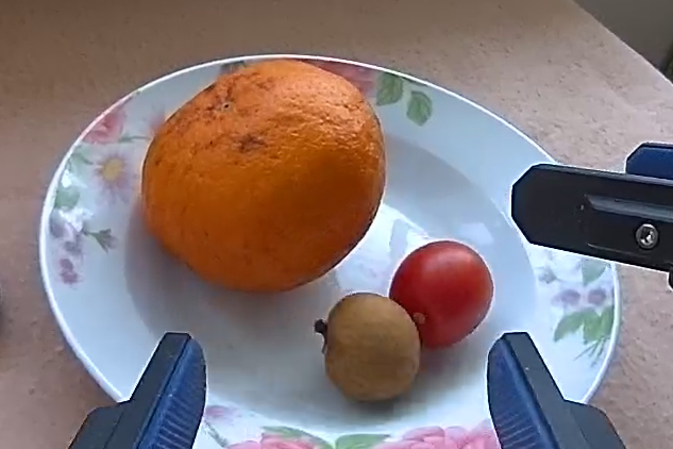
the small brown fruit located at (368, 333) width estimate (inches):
1.0
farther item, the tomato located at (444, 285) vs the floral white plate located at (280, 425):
tomato
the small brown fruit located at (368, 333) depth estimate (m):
0.171
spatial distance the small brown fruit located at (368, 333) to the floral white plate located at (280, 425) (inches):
1.4
